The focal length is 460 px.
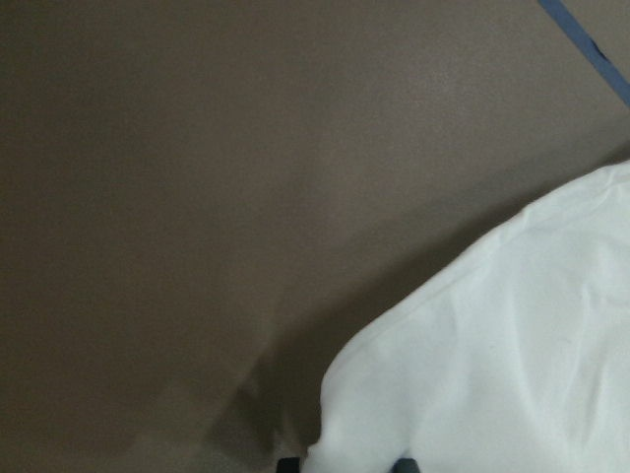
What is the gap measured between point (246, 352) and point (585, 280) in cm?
15.4

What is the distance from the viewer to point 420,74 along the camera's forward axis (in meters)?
0.185

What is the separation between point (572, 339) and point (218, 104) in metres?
0.181

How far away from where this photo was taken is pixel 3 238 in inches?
5.19

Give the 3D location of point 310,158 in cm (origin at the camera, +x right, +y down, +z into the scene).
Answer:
(-0.2, -3.0, 16.8)

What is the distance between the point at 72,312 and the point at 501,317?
6.16 inches

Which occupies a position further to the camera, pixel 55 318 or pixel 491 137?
pixel 491 137

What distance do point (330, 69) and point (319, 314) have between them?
0.091 meters

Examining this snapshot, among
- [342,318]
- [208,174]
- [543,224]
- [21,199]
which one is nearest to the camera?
[21,199]

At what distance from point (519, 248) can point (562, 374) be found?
0.203ft

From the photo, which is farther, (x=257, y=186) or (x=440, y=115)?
(x=440, y=115)

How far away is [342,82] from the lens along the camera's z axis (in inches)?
6.77

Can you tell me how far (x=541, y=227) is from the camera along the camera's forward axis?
0.196 meters

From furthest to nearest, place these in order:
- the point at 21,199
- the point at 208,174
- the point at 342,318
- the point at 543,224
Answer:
the point at 543,224 > the point at 342,318 > the point at 208,174 > the point at 21,199

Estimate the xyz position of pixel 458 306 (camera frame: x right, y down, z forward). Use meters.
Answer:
(0.054, 0.026, 0.174)

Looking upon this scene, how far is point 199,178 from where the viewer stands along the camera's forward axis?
153 millimetres

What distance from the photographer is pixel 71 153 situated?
138 millimetres

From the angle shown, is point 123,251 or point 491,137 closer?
point 123,251

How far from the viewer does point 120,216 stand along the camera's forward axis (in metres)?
0.144

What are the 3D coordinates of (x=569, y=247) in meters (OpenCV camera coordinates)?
(0.113, 0.004, 0.203)

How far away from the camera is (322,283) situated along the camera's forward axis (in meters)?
0.171

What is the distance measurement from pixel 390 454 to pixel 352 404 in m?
0.024

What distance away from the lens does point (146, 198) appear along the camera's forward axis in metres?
0.147
